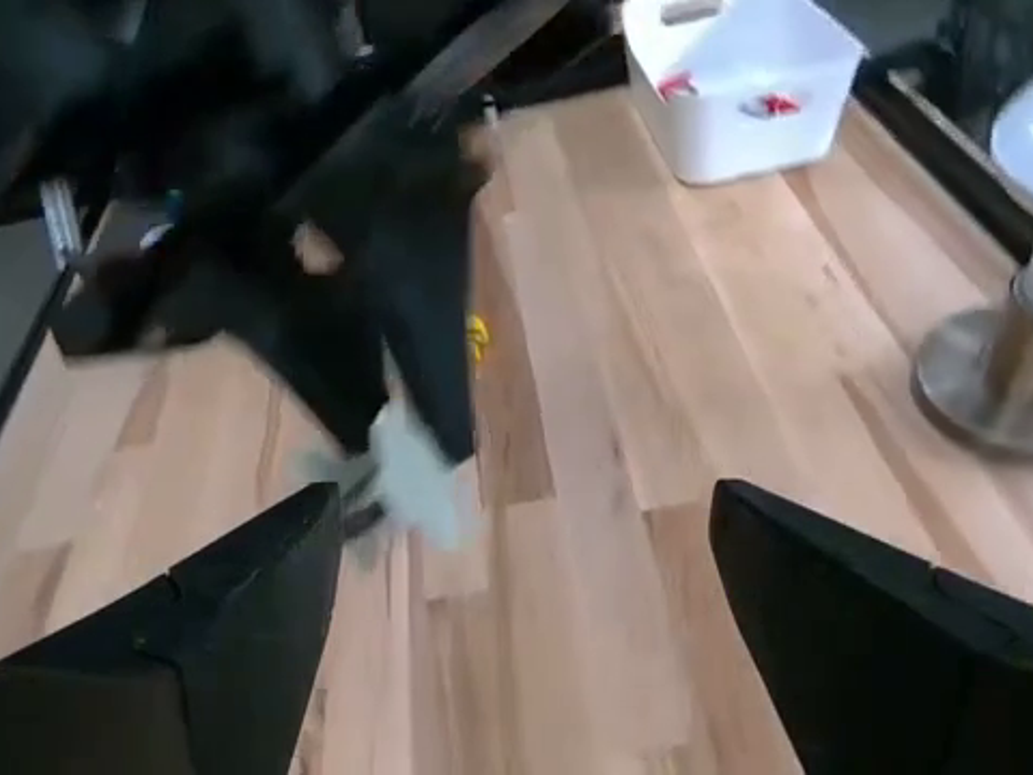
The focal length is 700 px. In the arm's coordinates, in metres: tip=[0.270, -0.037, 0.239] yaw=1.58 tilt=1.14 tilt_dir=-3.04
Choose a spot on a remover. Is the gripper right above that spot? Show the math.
Remover: pixel (414, 494)
Where the gripper would land: below the image
Gap right in the image ≈ -0.041 m
Gap up in the image ≈ 0.049 m
Image right, in the arm's axes = (cos(yaw), sin(yaw)) = (cos(1.58), sin(1.58)) = (-0.009, 1.000)
Image up, in the arm's axes = (-sin(yaw), cos(yaw)) = (-1.000, -0.009)
Move = gap right × image right + gap up × image up = -0.041 × (-0.009, 1.000) + 0.049 × (-1.000, -0.009) = (-0.049, -0.041) m
New position = tip + move = (0.270, -0.037) + (-0.049, -0.041) = (0.221, -0.078) m
Distance to move = √((-0.049)² + (-0.041)²) = 0.064 m
Lined up (within 0.02 m)? 0.064 ≥ 0.02, so no
